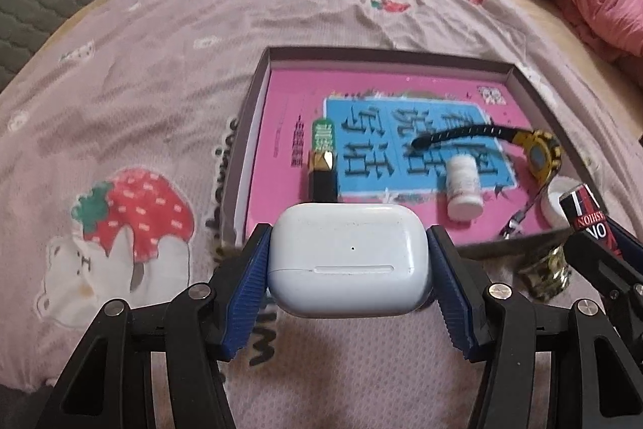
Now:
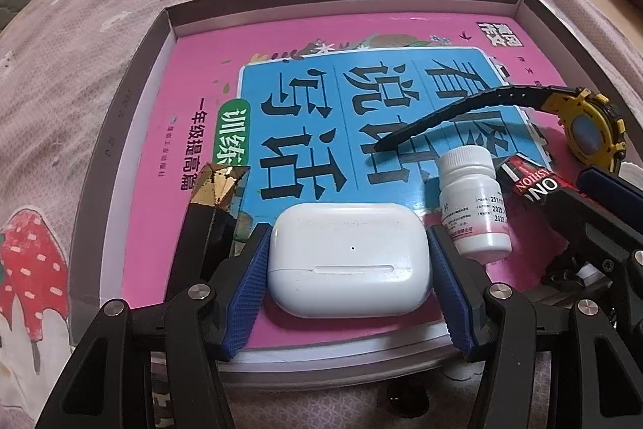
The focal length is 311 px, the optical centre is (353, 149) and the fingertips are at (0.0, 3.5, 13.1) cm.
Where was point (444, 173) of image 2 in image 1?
[449, 169]
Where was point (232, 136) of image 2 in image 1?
[324, 139]
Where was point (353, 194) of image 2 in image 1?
[397, 179]
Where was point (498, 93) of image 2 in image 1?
[484, 128]
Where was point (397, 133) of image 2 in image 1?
[423, 148]
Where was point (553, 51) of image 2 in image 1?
[528, 108]
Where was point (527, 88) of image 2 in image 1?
[502, 127]
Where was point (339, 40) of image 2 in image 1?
[387, 90]
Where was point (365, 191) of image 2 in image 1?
[404, 178]
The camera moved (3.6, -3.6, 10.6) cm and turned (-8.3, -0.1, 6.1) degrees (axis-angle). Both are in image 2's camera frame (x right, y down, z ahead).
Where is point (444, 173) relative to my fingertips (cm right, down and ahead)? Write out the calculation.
Match in image 1: (449, 169)
Lens distortion: small
Corrected for the turn = (449, 169) rotated by (8.3, 0.1, -6.1) degrees = (449, 114)
Shift in y = 114 - 173 = -59 px
Pixels from centre = 114 - 149 = -35 px
Depth = (focal length * move down - pixels from centre * move ahead) / shift = (311 * (-3.6) - (-35) * 10.6) / (-59) = (-1119.6 - (-371)) / (-59) = -748.6 / (-59) = 12.7 cm
Right of the camera = (x - centre x) * depth / focal length = (444 - 353) * 12.7 / 311 = 3.7 cm
Down from the camera = (y - centre y) * depth / focal length = (173 - 149) * 12.7 / 311 = 1.0 cm
Offset = (right, down, depth) - fingertips = (3.7, 1.0, 12.7) - (0.0, 3.5, 13.1) = (3.7, -2.5, -0.4) cm
If I closed now, would that point be between the fingertips? no
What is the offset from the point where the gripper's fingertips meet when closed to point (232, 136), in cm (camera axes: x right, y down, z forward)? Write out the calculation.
Match in image 1: (324, 139)
Lens distortion: small
Corrected for the turn = (324, 139) rotated by (8.3, 0.1, -6.1) degrees = (321, 97)
Shift in x = 321 - 232 = 89 px
Pixels from centre = 321 - 353 = -32 px
Depth = (focal length * move right - pixels from centre * move ahead) / shift = (311 * 3.6 - (-32) * 10.6) / 89 = (1119.6 - (-339.2)) / 89 = 1458.8 / 89 = 16.4 cm
Right of the camera ≈ -6.7 cm
Down from the camera ≈ -0.7 cm
Offset = (right, down, depth) - fingertips = (-6.7, -0.7, 16.4) - (0.0, 3.5, 13.1) = (-6.7, -4.2, 3.3) cm
If I closed now, would that point be between the fingertips? no
